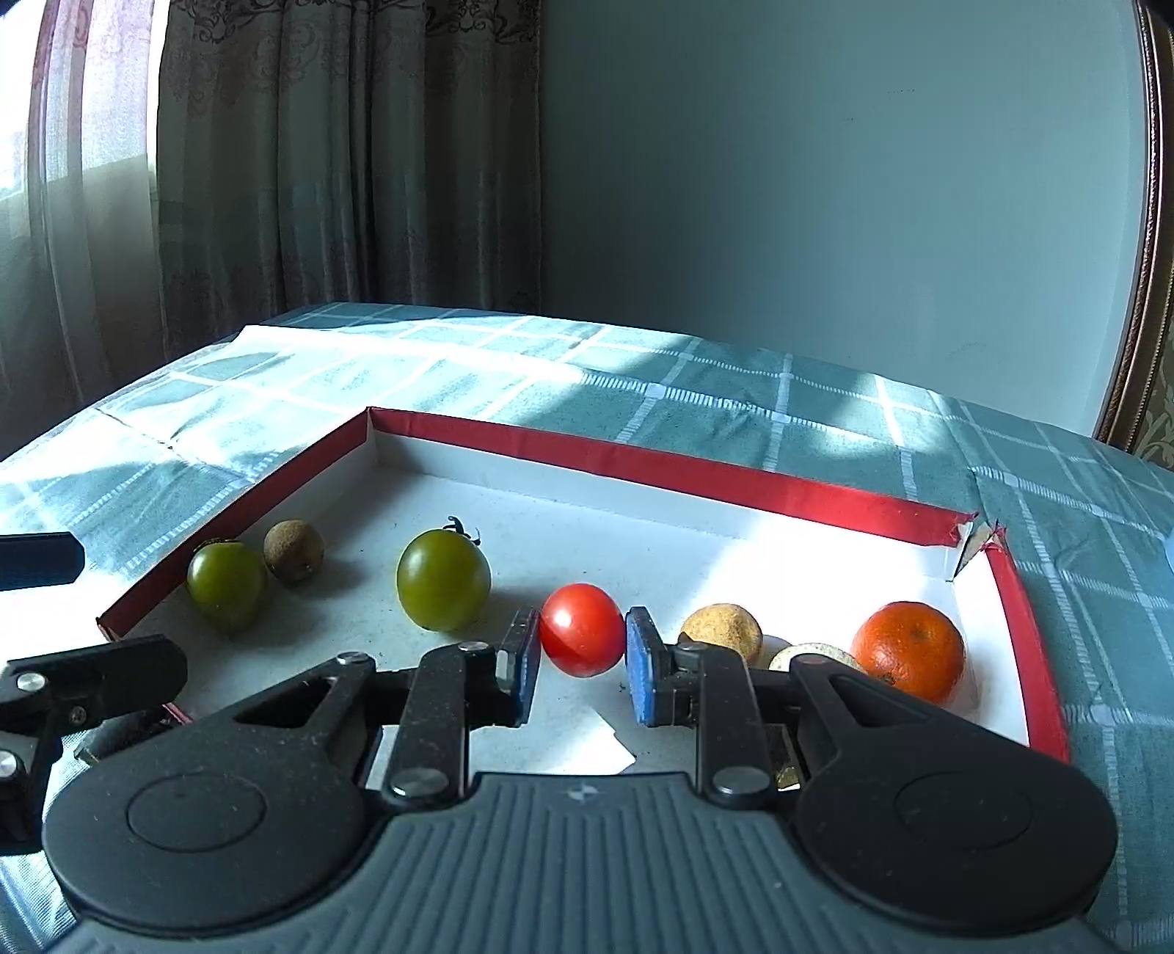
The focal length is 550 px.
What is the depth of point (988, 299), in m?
0.690
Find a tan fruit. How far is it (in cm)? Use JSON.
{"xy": [723, 624], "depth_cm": 16.8}
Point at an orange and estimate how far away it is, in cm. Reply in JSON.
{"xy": [907, 643], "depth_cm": 14.8}
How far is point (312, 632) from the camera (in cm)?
18.7
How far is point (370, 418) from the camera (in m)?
0.280
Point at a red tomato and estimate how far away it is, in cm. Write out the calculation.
Pixel: (580, 627)
Opposite edges: (582, 583), (582, 676)
Size in the image = 676 - 583 = 93 px
Real size ~ 2.4 cm
Distance = focal length * real size / size in the image = 550 * 2.4 / 93 = 14.2 cm
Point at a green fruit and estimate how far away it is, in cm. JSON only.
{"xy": [226, 574], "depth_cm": 17.1}
